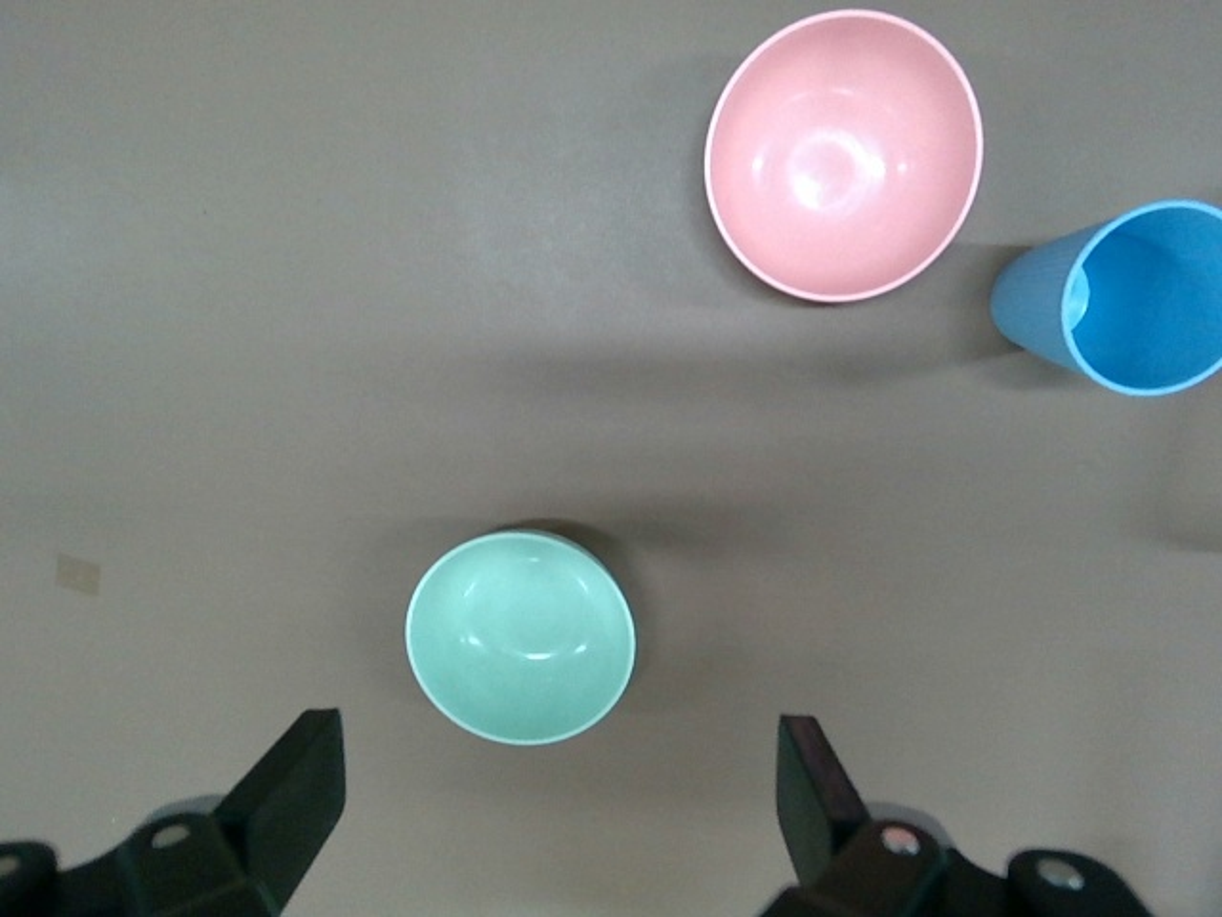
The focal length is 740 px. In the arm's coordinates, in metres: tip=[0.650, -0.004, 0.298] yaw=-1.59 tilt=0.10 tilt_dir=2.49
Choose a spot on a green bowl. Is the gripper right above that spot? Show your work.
Green bowl: pixel (520, 635)
Spot straight below the gripper: (623, 461)
Offset right in the image ≈ -0.067 m
Offset up in the image ≈ -0.113 m
Image right, in the arm's axes = (cos(yaw), sin(yaw)) = (cos(-1.59), sin(-1.59)) = (-0.019, -1.000)
Image up, in the arm's axes = (-sin(yaw), cos(yaw)) = (1.000, -0.019)
Move = offset right * image right + offset up * image up = -0.067 * (-0.019, -1.000) + (-0.113) * (1.000, -0.019) = (-0.112, 0.069) m
Goal = tip + move = (0.650, -0.004) + (-0.112, 0.069) = (0.538, 0.065) m
Distance to move = sqrt((-0.112)^2 + 0.069^2) = 0.132 m
Lined up (within 0.02 m)? 0.132 >= 0.02, so no
